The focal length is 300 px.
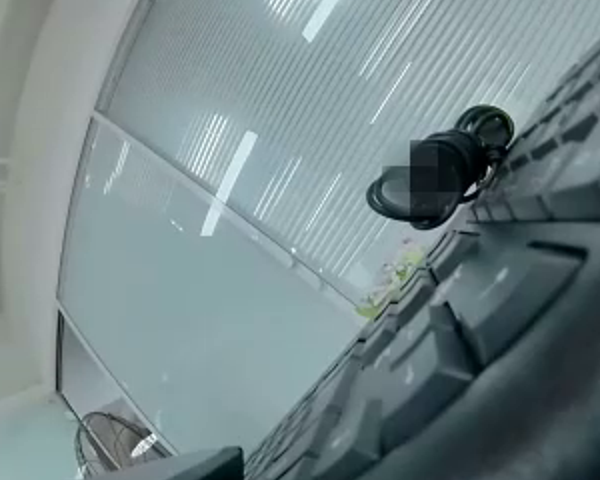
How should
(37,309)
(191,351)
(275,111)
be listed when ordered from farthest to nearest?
(37,309)
(191,351)
(275,111)

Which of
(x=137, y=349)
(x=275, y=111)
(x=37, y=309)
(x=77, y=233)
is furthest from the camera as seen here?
(x=37, y=309)

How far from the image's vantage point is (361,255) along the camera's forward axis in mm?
740

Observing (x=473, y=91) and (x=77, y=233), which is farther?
(x=77, y=233)

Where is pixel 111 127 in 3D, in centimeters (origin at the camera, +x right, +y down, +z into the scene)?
(-79.1, -51.2, 118.4)

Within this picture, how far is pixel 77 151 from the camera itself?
127.5 centimetres

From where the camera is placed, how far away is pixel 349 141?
753 millimetres

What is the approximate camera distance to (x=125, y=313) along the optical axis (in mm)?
1180

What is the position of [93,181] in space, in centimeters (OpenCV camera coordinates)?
(-93.4, -30.6, 125.6)

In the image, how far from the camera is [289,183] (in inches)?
32.51

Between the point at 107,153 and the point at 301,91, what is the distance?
91.4 cm

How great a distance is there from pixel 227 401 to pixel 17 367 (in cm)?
212.4

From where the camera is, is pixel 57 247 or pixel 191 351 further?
pixel 57 247

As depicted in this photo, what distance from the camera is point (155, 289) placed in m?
1.081

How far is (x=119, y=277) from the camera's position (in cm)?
118.4

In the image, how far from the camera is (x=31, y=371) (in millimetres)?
1742

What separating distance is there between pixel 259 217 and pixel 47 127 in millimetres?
1490

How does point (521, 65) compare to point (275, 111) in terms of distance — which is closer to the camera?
point (521, 65)

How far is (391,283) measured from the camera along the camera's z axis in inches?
17.44

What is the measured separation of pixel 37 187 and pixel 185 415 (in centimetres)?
154.4

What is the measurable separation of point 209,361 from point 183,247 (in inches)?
16.04

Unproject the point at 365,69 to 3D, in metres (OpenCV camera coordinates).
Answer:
(0.157, -0.428, 0.731)

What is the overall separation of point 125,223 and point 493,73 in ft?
4.225
